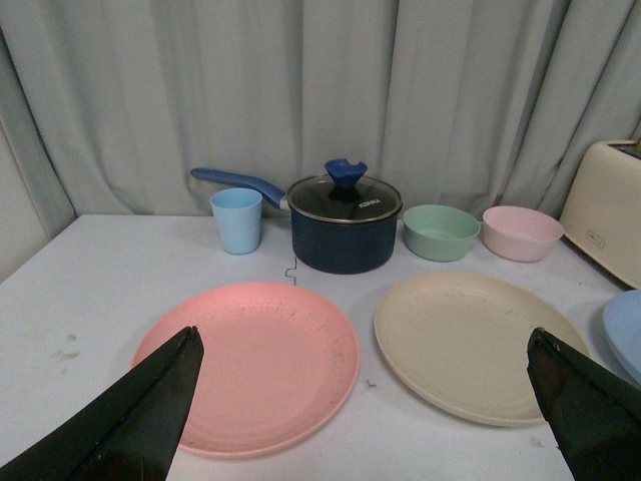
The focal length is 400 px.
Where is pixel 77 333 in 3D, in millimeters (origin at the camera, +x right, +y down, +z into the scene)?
(-284, 102, 464)

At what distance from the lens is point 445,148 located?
625mm

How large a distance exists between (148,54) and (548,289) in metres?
0.636

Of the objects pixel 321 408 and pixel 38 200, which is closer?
pixel 321 408

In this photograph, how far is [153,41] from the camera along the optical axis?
20.76 inches

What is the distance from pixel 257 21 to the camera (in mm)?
521

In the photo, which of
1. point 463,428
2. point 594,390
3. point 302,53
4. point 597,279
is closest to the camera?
point 594,390

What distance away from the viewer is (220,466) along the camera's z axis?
330mm

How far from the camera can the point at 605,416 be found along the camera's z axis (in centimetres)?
7.5

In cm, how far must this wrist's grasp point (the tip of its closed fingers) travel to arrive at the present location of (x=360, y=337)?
37.5

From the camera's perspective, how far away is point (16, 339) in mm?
452

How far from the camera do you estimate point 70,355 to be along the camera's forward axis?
17.03 inches

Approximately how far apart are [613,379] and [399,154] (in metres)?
0.580

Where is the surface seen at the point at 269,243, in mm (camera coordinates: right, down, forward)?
(-81, -5, 647)

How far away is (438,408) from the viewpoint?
38.0 cm

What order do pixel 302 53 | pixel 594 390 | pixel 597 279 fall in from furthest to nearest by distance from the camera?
pixel 597 279, pixel 302 53, pixel 594 390

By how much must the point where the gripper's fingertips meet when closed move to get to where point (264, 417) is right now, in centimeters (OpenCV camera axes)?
(-5.9, 13.5, 26.4)

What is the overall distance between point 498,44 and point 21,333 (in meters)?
0.712

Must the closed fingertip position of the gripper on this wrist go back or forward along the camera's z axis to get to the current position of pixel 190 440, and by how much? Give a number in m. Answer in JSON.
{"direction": "forward", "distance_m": 0.237}

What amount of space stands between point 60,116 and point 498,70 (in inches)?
25.30

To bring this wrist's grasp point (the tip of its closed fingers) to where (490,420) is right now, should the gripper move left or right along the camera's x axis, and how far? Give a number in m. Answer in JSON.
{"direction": "right", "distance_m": 0.140}

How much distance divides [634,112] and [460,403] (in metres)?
0.527

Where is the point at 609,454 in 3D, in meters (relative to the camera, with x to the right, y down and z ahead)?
(0.055, 0.039, 0.075)

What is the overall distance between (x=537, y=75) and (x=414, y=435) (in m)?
0.533

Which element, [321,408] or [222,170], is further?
[222,170]

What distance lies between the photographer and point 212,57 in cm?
54.1

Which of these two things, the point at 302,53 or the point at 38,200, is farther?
the point at 38,200
